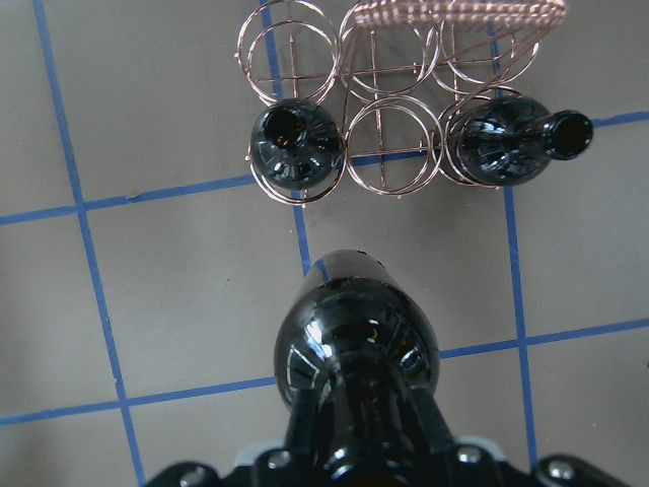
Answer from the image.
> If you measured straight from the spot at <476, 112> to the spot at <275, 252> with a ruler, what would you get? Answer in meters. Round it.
about 0.27 metres
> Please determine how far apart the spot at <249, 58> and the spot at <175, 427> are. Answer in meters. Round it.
about 0.44 metres
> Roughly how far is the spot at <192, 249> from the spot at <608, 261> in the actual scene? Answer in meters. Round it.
about 0.48 metres
